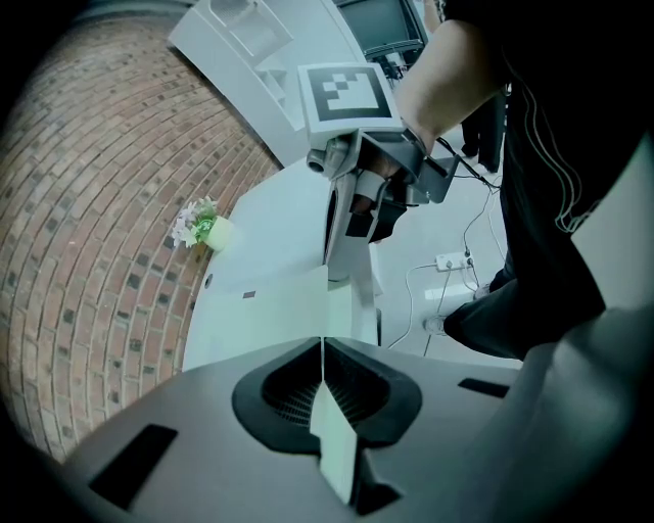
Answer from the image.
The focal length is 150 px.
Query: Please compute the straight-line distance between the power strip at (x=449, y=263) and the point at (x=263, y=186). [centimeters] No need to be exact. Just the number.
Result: 108
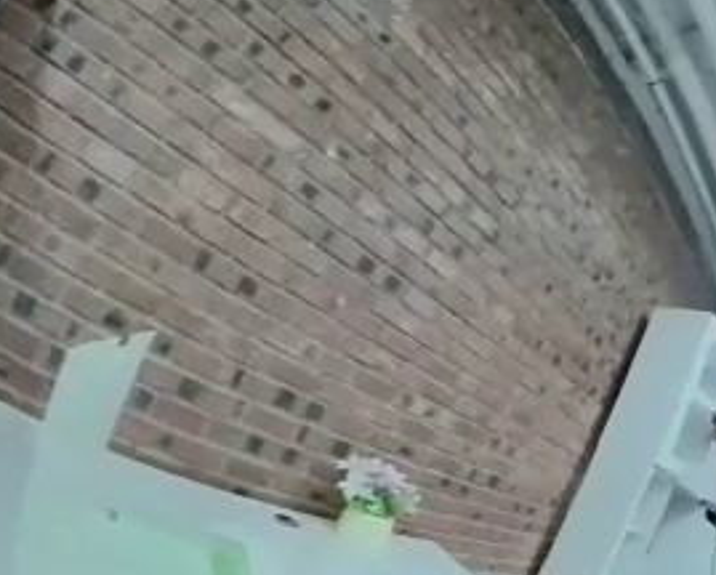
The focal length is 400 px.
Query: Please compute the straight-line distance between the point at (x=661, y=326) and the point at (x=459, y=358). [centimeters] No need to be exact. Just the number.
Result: 97
